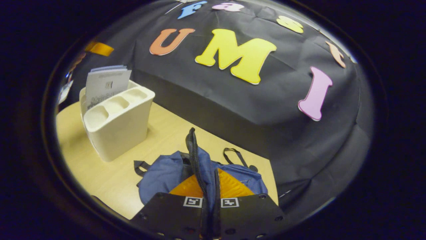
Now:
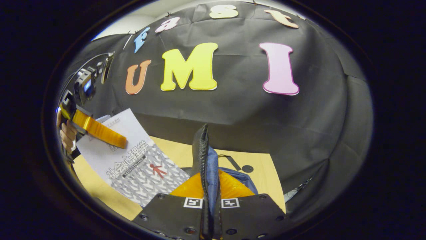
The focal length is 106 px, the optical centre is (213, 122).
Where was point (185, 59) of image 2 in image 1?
[238, 44]
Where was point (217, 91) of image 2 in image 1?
[257, 88]
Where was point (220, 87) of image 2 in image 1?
[261, 85]
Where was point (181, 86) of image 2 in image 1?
[221, 67]
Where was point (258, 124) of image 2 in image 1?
[276, 132]
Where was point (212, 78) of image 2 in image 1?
[258, 73]
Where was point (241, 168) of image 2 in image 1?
[248, 166]
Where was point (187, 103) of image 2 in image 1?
[221, 86]
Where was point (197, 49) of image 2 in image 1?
[255, 42]
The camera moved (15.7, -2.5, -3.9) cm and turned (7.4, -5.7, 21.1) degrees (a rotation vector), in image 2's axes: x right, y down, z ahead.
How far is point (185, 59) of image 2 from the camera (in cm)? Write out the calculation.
In image 1: (238, 44)
Lens distortion: too large to triangulate
Depth ≈ 46.8 cm
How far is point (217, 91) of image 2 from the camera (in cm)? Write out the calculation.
In image 1: (257, 88)
Lens distortion: too large to triangulate
Depth ≈ 47.2 cm
